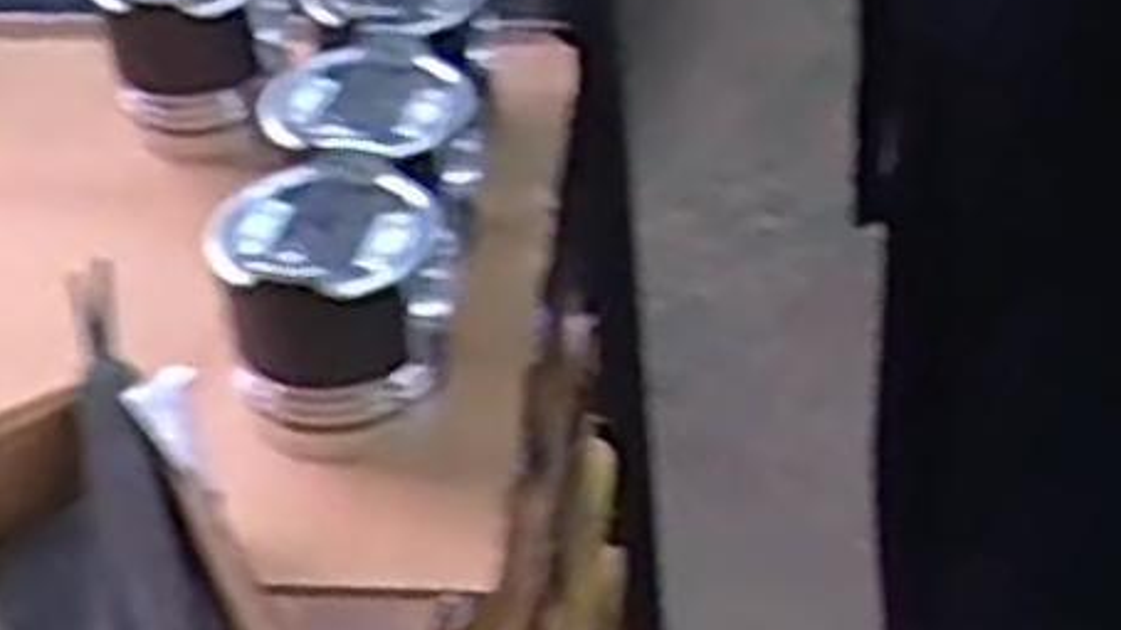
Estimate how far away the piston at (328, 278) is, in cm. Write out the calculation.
Edge pixels: (328, 157), (328, 432)
Physical span ~ 12.5 cm
Span in the image = 432 - 157 = 275 px
Focal length ~ 1720 px
Distance = focal length * physical span / span in the image = 1720 * 12.5 / 275 = 78.2 cm
